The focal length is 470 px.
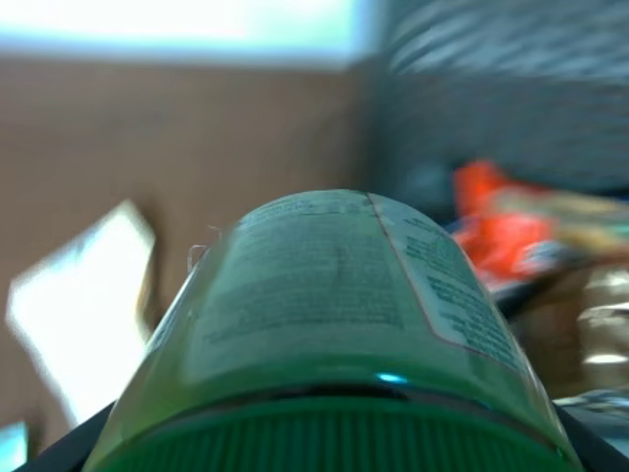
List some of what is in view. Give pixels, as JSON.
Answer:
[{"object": "green-capped bottle", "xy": [338, 315]}]

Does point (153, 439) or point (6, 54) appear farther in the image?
point (6, 54)

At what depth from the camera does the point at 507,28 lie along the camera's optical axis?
50.6cm

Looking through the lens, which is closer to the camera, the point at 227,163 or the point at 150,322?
the point at 150,322

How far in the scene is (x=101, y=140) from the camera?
0.555 meters

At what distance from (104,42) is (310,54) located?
25.5 centimetres

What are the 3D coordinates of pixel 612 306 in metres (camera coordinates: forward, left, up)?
(0.366, -0.243, -0.058)

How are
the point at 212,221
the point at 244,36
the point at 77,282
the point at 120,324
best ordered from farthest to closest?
the point at 244,36, the point at 212,221, the point at 77,282, the point at 120,324

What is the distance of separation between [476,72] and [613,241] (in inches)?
9.52

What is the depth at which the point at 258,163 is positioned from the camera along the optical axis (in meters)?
0.541

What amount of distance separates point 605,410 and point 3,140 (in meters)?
0.667

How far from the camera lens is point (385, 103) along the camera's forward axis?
55.0 cm

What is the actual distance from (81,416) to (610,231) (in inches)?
19.77

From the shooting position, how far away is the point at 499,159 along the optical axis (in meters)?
0.498

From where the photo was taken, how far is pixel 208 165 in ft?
1.776

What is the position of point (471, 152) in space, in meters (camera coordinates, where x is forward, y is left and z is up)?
(0.504, -0.171, 0.091)

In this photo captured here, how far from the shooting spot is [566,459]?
0.059 m

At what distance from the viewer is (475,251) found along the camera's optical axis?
40.1 centimetres
